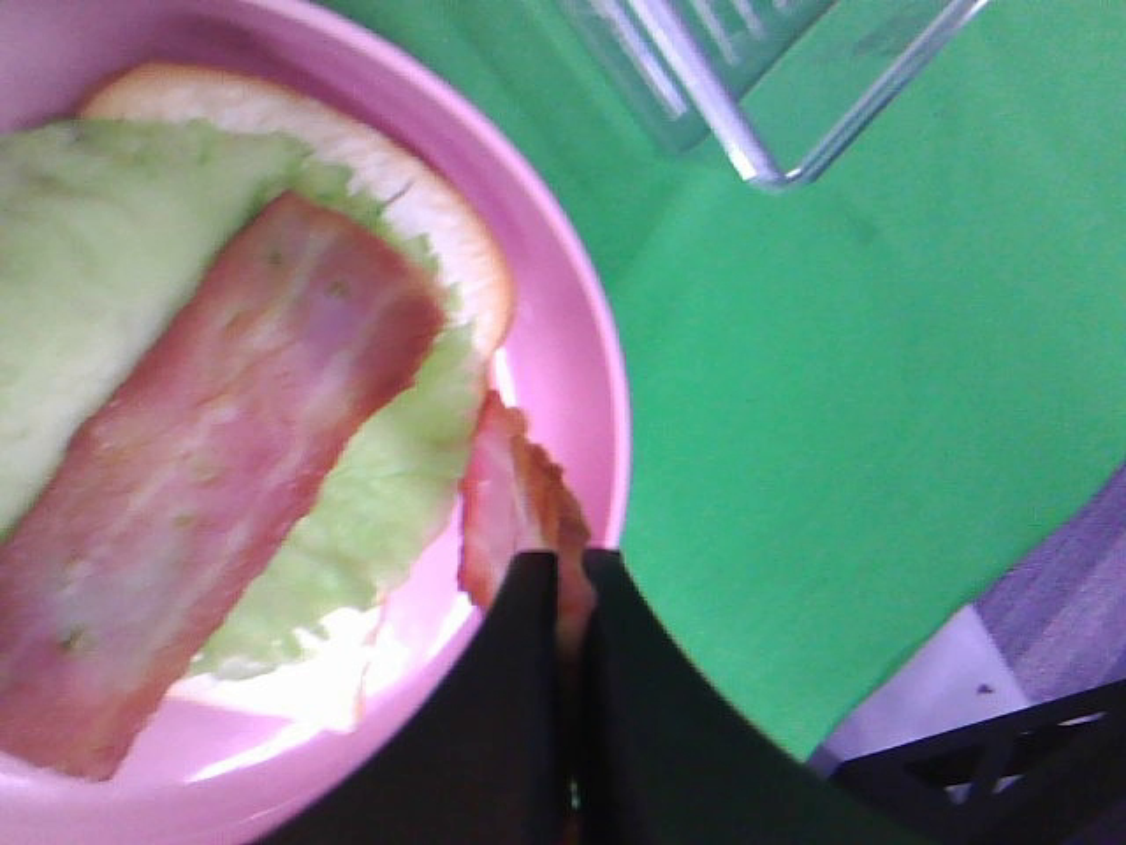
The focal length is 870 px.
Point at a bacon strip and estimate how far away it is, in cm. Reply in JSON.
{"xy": [173, 497], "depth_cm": 16.9}
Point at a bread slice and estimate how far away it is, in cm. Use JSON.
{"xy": [169, 92], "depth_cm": 16.3}
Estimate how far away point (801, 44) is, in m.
0.245
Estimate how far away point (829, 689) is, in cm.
31.2
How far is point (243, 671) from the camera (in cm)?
18.6
